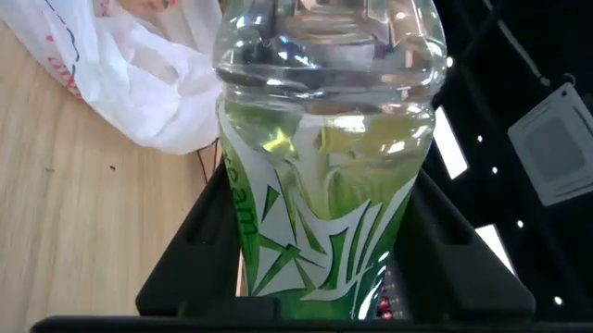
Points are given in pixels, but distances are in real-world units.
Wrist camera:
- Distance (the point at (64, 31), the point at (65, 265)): 14cm
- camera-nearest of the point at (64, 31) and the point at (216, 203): The point at (216, 203)
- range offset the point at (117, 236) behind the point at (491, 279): 17cm
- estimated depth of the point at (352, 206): 8cm
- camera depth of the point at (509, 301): 6cm
